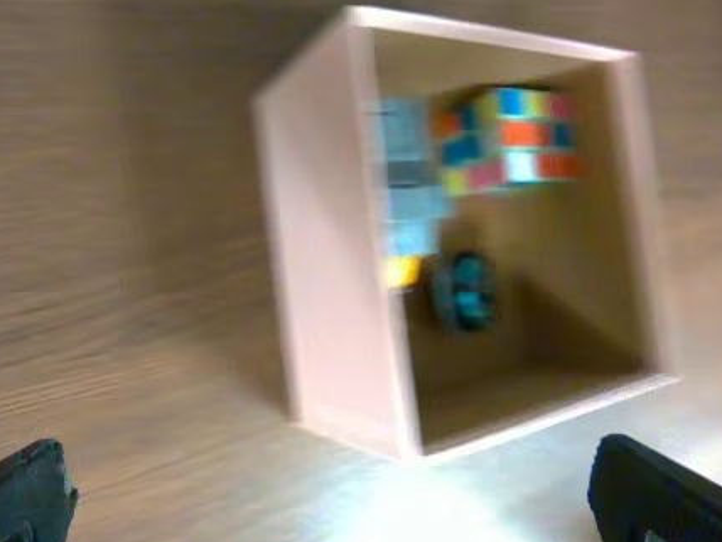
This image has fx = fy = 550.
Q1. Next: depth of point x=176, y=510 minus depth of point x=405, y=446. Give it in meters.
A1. 0.046 metres more distance.

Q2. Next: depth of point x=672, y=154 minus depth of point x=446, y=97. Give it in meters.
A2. 0.176 metres more distance.

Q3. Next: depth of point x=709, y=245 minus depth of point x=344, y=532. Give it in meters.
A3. 0.228 metres more distance.

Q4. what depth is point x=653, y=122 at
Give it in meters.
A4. About 0.512 metres from the camera.

